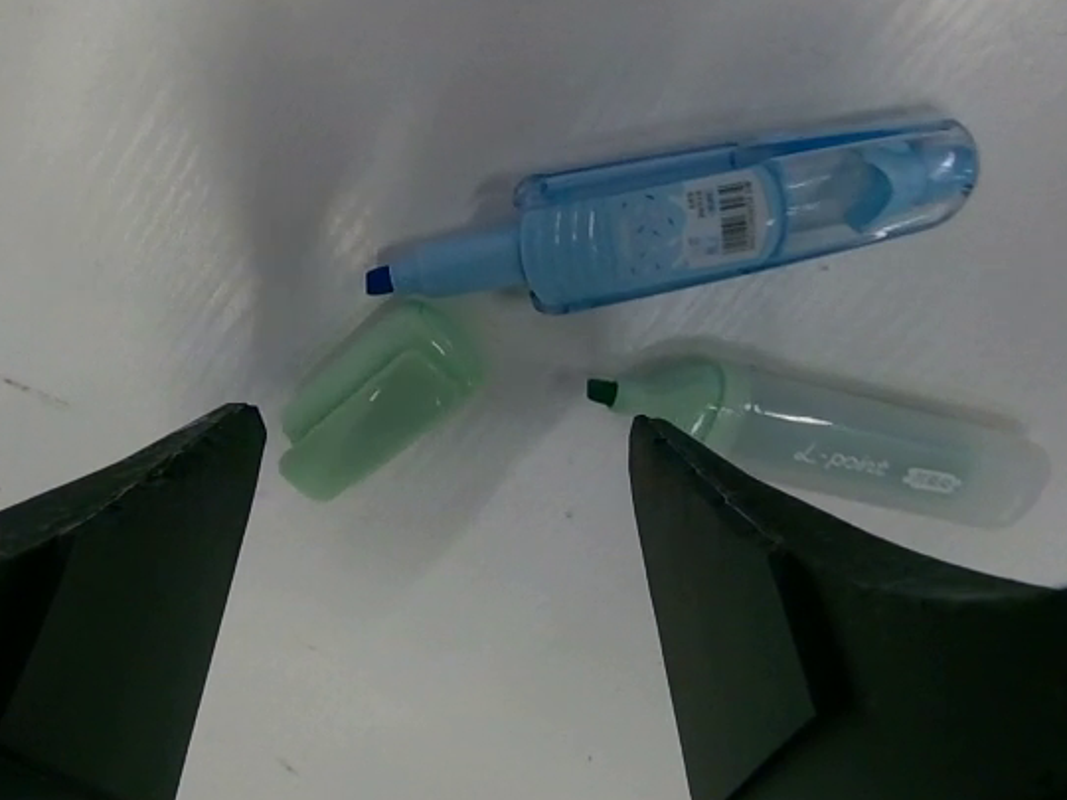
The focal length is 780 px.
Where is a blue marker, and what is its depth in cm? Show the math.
Position in the image: (605, 234)
Endpoints: (368, 275), (976, 171)
Size in the image = √((976 − 368)² + (275 − 171)²) = 617 px
True size ≈ 11.3 cm
Depth = focal length × true size ÷ size in the image = 780 × 11.3 ÷ 617 = 14.3 cm
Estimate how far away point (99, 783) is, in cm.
9.0
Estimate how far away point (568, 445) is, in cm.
17.5
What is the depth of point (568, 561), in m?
0.190
